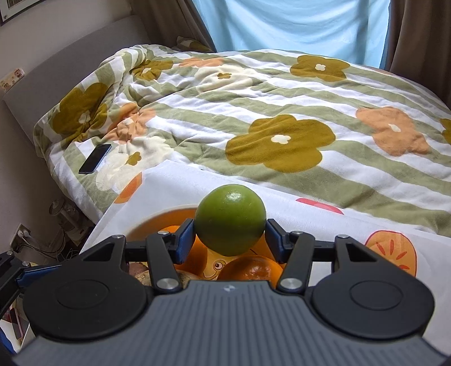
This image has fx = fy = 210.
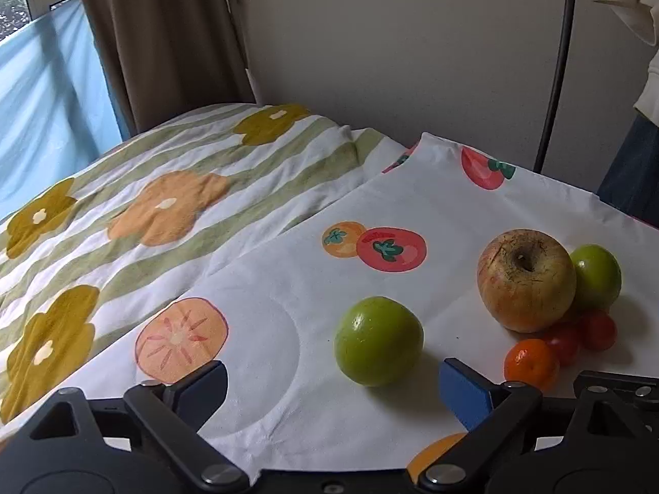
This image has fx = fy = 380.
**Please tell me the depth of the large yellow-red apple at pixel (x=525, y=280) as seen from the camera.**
about 0.222 meters

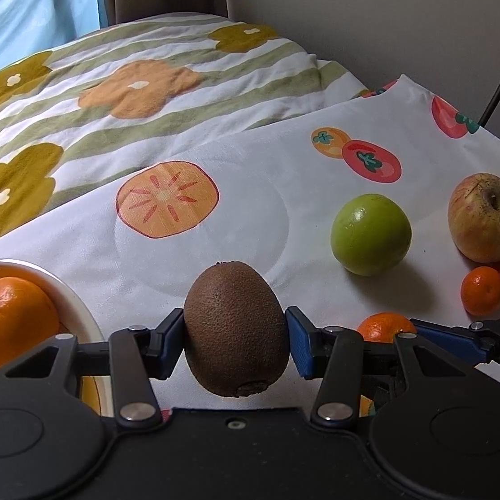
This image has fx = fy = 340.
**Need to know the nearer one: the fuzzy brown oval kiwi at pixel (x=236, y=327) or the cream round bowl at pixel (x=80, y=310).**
the fuzzy brown oval kiwi

